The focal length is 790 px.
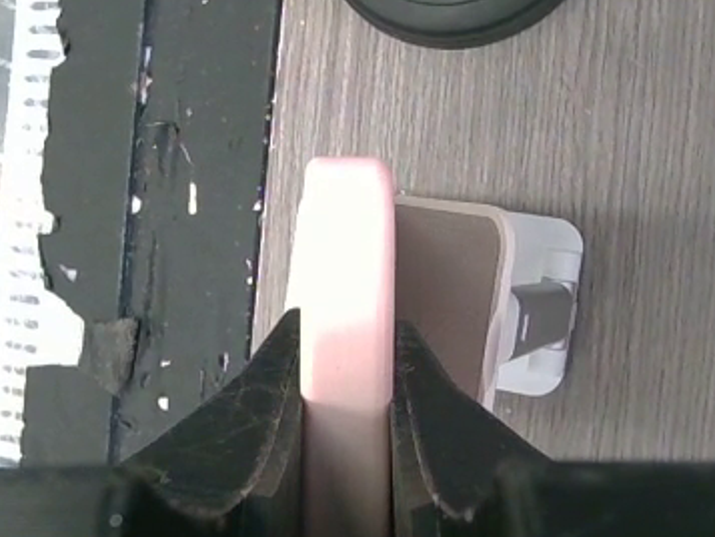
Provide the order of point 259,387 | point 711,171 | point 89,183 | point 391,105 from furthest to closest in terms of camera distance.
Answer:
point 89,183 → point 391,105 → point 711,171 → point 259,387

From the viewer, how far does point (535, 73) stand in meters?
0.29

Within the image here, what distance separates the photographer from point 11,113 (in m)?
0.35

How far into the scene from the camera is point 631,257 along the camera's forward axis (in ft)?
0.93

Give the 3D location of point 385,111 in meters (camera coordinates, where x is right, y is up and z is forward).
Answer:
(0.011, 0.062, 0.307)

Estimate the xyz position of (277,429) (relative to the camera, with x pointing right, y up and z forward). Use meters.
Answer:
(-0.009, -0.018, 0.090)

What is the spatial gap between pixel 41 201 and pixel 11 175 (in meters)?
0.02

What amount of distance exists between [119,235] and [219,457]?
27.5 cm

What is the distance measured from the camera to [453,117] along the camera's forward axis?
30.0 cm

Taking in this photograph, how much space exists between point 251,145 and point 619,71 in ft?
0.48

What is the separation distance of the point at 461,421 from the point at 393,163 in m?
0.22

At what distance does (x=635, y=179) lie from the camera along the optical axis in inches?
11.14

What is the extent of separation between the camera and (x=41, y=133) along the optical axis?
1.138 feet

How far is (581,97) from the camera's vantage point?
28.6cm

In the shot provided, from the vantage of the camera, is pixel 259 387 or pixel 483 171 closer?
pixel 259 387

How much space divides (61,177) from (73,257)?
0.04 meters

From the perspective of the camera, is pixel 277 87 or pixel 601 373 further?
pixel 277 87

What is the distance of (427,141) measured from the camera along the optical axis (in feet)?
0.99

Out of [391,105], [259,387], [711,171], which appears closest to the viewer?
[259,387]

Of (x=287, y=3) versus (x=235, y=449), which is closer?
(x=235, y=449)

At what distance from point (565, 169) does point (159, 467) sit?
0.787ft

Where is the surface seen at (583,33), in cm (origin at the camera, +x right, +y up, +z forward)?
(8.4, 8.7, 28.5)

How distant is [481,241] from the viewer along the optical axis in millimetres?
185
